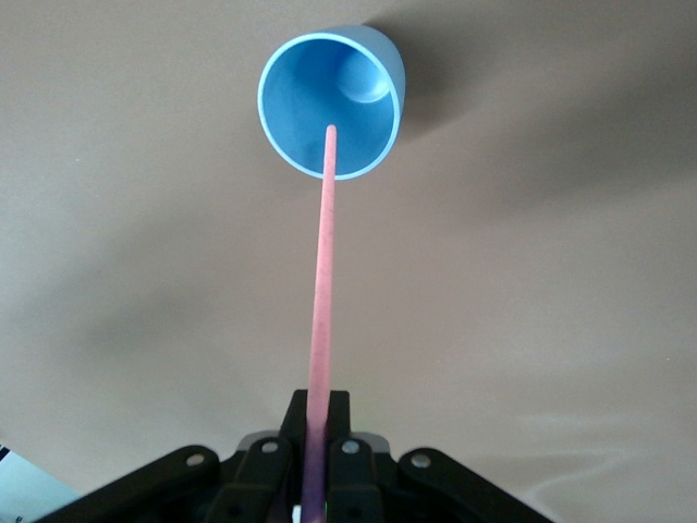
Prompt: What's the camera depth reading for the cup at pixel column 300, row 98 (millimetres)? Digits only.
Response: 276

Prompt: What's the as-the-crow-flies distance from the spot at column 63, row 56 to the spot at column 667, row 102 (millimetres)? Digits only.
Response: 459

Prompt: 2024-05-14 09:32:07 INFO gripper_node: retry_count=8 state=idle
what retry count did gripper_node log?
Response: 8 retries

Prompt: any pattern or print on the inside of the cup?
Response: No, just plain blue

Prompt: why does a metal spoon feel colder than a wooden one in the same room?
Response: Metal conducts heat away from your hand faster than wood does.

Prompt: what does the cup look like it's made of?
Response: It looks like smooth plastic.

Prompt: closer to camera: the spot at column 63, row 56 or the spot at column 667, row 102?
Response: spot at column 667, row 102

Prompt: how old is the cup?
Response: I can't tell its age from a photo.

